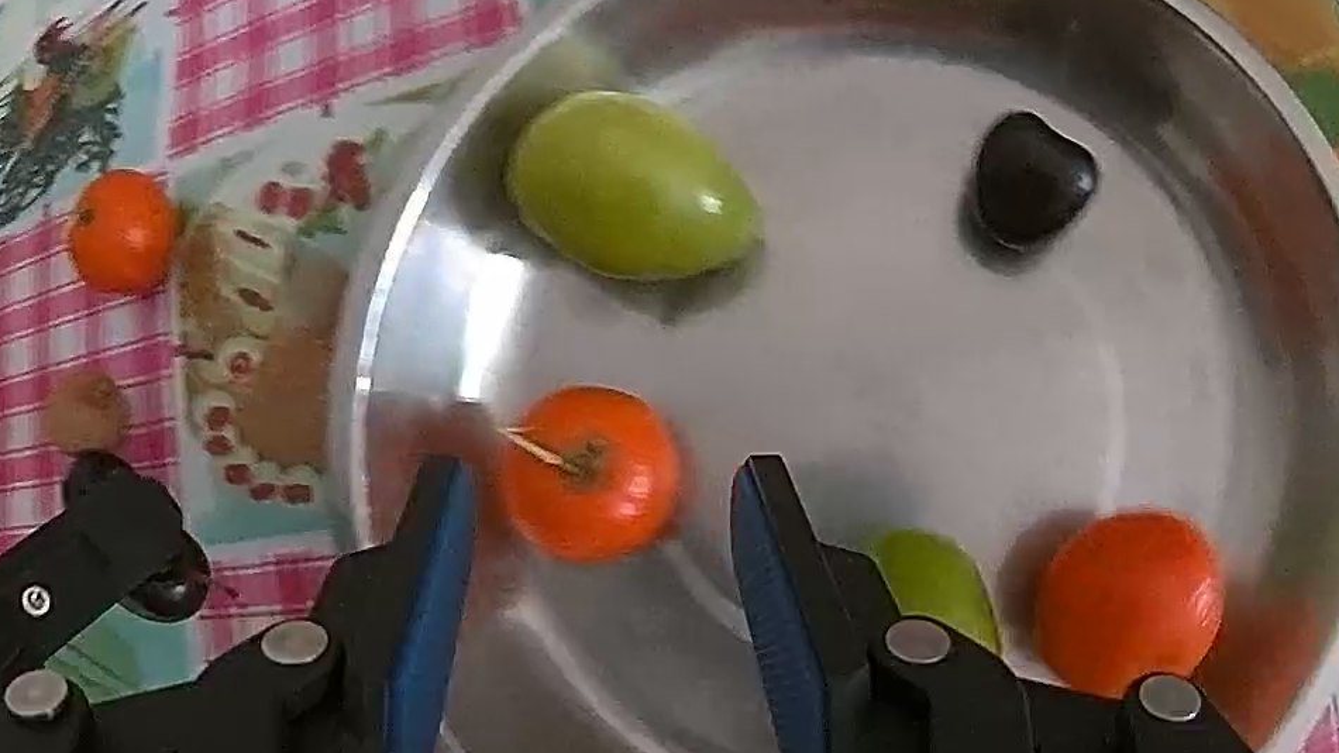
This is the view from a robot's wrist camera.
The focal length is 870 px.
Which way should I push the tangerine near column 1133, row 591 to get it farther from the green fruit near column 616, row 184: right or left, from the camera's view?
right
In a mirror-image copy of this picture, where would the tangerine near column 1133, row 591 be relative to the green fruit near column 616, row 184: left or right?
left
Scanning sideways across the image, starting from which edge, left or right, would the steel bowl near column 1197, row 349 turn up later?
left
